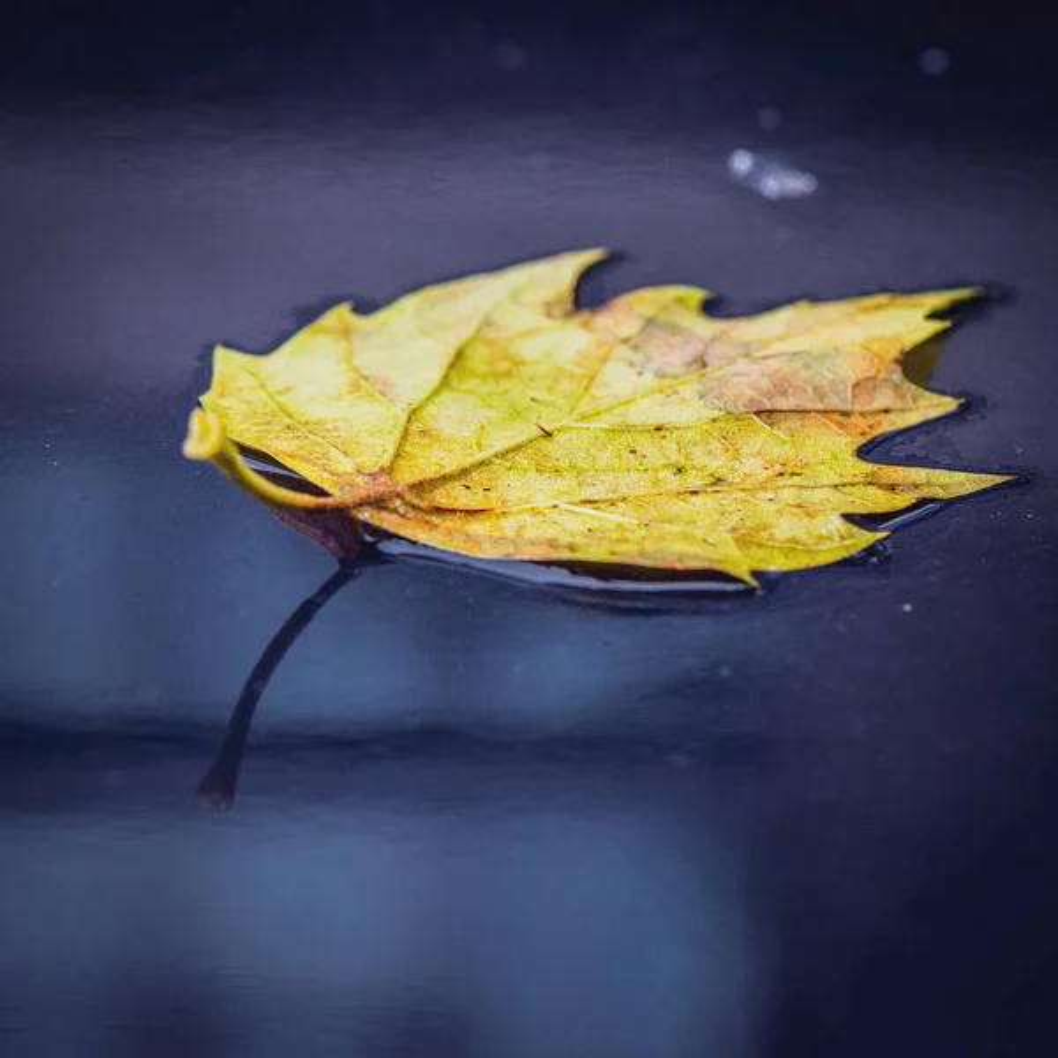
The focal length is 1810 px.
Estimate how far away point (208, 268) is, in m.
0.344
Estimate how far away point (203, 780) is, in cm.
23.6
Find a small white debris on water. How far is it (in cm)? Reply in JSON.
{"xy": [769, 177], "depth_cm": 37.6}
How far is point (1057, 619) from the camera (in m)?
0.258
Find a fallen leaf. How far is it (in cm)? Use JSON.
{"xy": [588, 420], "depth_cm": 28.5}
